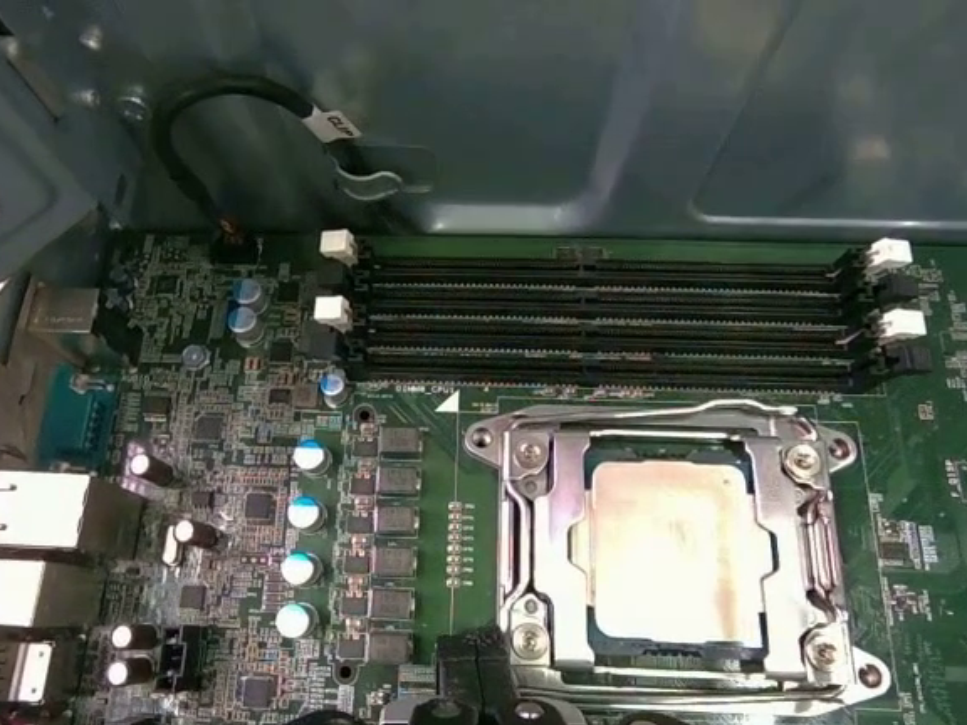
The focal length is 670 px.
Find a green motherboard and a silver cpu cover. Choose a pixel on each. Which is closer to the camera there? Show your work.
Green motherboard: at (227, 420), depth ≈ 18.4 cm
Silver cpu cover: at (672, 561), depth ≈ 16.1 cm
Comparison: 16.1 < 18.4
Answer: silver cpu cover
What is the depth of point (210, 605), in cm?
16.9
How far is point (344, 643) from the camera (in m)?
0.164
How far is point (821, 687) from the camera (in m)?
0.155
